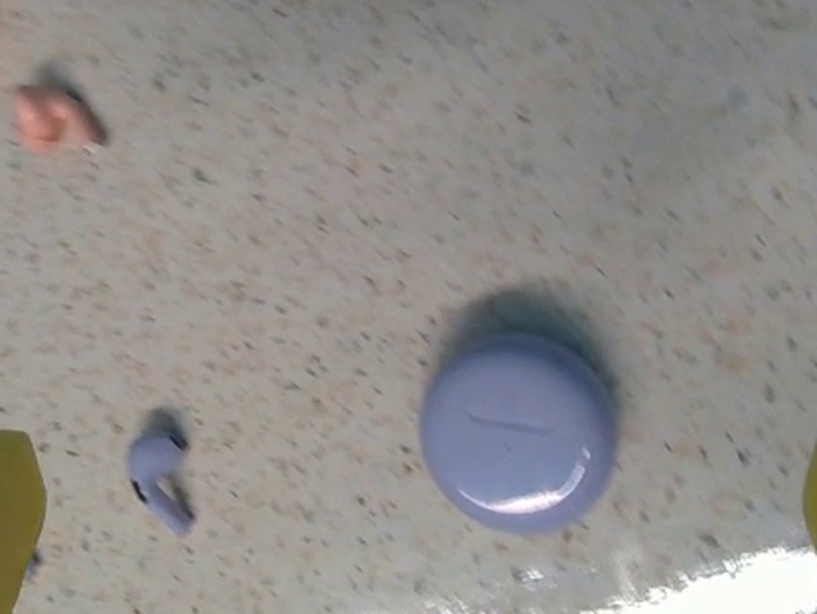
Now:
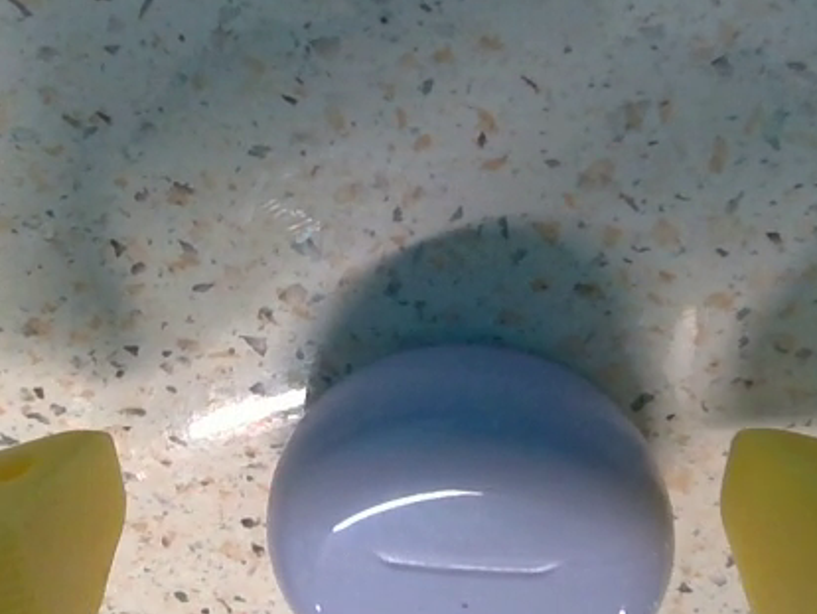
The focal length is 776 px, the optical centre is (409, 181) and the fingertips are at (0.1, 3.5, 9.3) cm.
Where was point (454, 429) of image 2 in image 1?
[505, 346]
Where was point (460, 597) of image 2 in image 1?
[506, 443]
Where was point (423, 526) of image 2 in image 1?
[488, 394]
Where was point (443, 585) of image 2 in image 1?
[497, 434]
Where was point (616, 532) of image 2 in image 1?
[578, 408]
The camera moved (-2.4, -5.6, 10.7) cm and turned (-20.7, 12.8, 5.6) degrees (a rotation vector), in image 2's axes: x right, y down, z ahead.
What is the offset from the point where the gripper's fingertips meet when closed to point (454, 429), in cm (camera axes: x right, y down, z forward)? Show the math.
Match in image 1: (505, 346)
Lens distortion: small
With the camera's turn undone = (505, 346) rotated by (20.7, -12.8, -5.6) degrees = (331, 60)
Parallax in y = 60 − 429 = -369 px
Pixels from centre = 60 − 181 = -121 px
Depth = (focal length × move down − pixels from centre × move ahead) / parallax = (776 × (-5.6) − (-121) × 10.7) / (-369) = (-4345.6 − (-1294.7)) / (-369) = -3050.9 / (-369) = 8.3 cm
Right of the camera = (x − centre x) × depth / focal length = (454 − 409) × 8.3 / 776 = 0.5 cm
Down from the camera = (y − centre y) × depth / focal length = (429 − 181) × 8.3 / 776 = 2.7 cm
Offset = (right, down, depth) − fingertips = (0.5, 2.7, 8.3) − (0.1, 3.5, 9.3) = (0.4, -0.8, -1.0) cm
If I closed now, would that point be between the fingertips? maybe
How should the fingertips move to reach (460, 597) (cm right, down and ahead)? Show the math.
Match in image 1: (506, 443)
Lens distortion: small
With the camera's turn undone = (506, 443) rotated by (20.7, -12.8, -5.6) degrees = (340, 150)
Parallax in y = 150 − 597 = -447 px
Pixels from centre = 150 − 181 = -31 px
Depth = (focal length × move down − pixels from centre × move ahead) / parallax = (776 × (-5.6) − (-31) × 10.7) / (-447) = (-4345.6 − (-331.7)) / (-447) = -4013.9 / (-447) = 9.0 cm
Right of the camera = (x − centre x) × depth / focal length = (460 − 409) × 9.0 / 776 = 0.6 cm
Down from the camera = (y − centre y) × depth / focal length = (597 − 181) × 9.0 / 776 = 4.8 cm
Offset = (right, down, depth) − fingertips = (0.6, 4.8, 9.0) − (0.1, 3.5, 9.3) = (0.5, 1.3, -0.3) cm
If I closed now, would that point be between the fingertips? maybe
